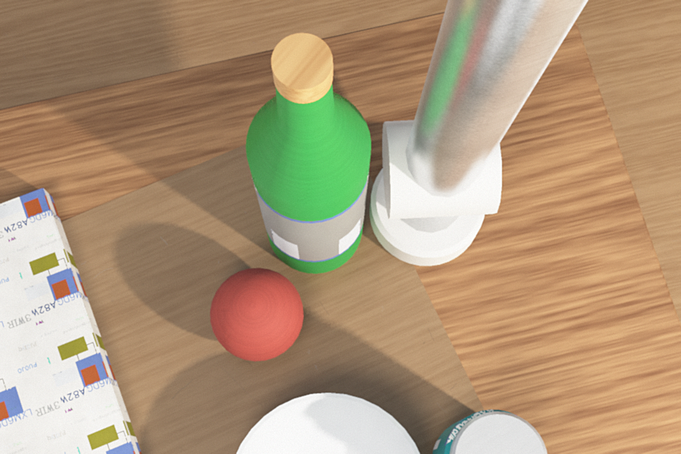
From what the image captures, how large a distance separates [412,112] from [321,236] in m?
0.191

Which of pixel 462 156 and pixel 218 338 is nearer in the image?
pixel 462 156

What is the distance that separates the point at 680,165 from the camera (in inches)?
58.57

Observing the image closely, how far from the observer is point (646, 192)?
1.475 meters

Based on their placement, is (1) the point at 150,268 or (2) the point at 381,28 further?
(2) the point at 381,28

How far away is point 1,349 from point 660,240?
1076 millimetres

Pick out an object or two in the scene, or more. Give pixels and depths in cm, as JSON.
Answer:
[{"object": "ball", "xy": [257, 314], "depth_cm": 65.2}]

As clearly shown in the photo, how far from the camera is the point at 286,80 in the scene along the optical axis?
44.8 cm

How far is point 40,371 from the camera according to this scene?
684 mm

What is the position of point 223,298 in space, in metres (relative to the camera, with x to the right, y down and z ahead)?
(-0.084, 0.051, 0.664)

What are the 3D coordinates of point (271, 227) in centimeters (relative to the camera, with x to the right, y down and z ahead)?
(-4.8, 0.0, 64.5)

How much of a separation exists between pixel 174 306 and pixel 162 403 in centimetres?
7.4

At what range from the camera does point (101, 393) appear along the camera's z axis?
68.0 centimetres

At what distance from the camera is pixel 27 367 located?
0.685 meters

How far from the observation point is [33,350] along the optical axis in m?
0.688

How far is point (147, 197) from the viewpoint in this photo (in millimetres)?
746

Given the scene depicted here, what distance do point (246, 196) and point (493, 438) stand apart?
0.926 ft

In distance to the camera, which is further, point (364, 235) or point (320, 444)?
point (364, 235)
